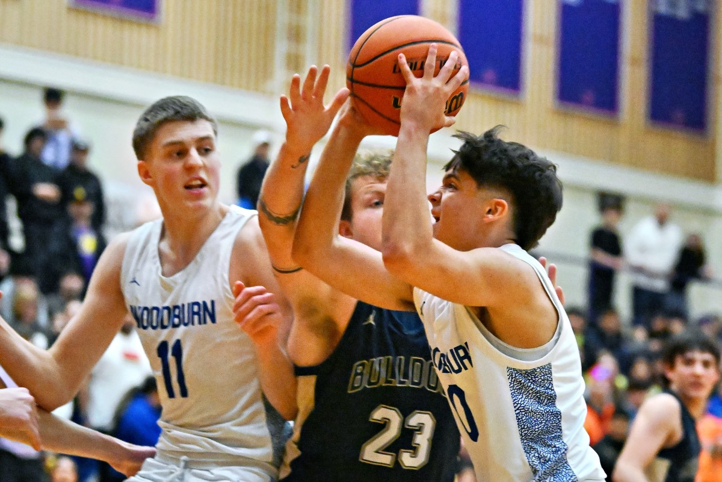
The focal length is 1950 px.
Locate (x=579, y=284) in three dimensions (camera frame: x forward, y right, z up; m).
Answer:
(33.37, 3.74, -0.74)

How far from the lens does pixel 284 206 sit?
7.23 meters

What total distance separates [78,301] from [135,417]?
3.08 m

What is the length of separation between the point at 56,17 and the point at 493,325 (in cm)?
2149

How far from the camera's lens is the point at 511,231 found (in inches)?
266

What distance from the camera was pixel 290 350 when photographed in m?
7.95

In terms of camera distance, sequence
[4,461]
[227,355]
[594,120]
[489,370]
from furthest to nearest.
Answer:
1. [594,120]
2. [4,461]
3. [227,355]
4. [489,370]

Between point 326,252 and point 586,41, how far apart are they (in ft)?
95.2

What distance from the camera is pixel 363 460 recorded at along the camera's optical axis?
7.69 meters

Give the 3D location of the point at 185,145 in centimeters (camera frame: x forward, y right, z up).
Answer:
(847, -76, 41)

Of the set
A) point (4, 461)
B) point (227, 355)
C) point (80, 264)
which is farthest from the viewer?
point (80, 264)

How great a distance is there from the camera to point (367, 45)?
7065mm

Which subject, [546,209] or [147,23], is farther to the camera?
[147,23]

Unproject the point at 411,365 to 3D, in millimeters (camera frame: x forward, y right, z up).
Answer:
(7796, 201, -497)

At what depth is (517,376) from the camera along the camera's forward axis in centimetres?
634

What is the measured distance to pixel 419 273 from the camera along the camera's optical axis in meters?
6.10

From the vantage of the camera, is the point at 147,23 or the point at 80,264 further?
the point at 147,23

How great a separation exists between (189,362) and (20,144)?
1798cm

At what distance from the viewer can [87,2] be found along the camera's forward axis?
2789 centimetres

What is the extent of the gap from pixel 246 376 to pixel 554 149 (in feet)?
88.0

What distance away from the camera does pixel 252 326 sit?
23.3 feet

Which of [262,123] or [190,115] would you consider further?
[262,123]

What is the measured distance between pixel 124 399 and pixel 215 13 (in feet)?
51.5
